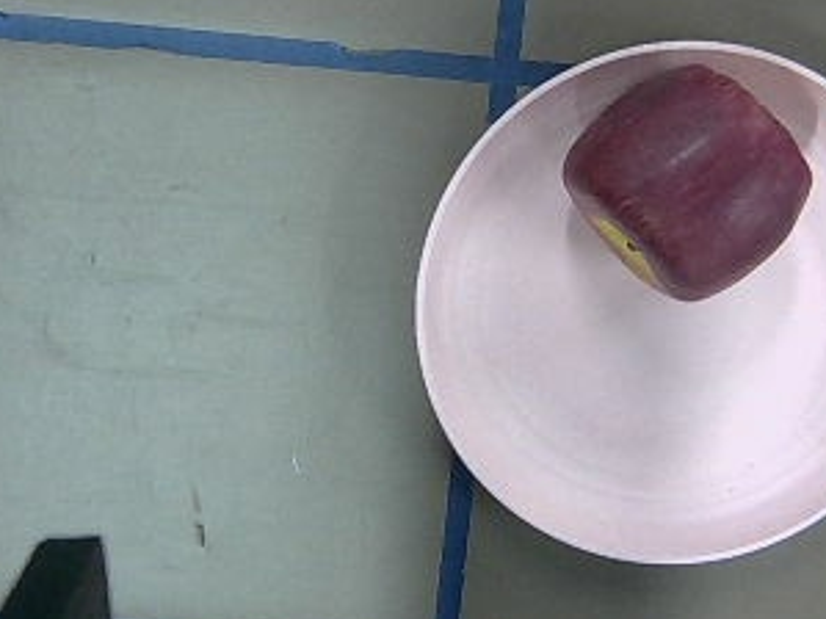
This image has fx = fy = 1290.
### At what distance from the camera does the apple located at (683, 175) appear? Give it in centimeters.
42.0

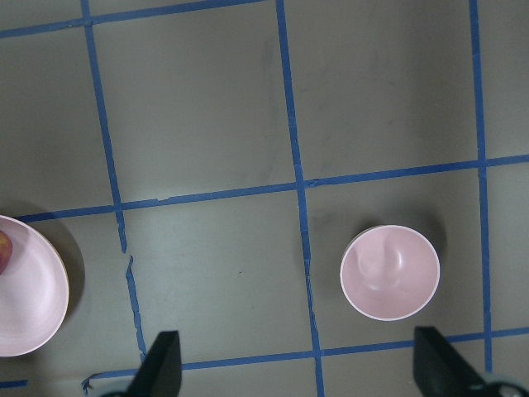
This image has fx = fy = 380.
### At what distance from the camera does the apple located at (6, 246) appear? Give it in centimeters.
49.3

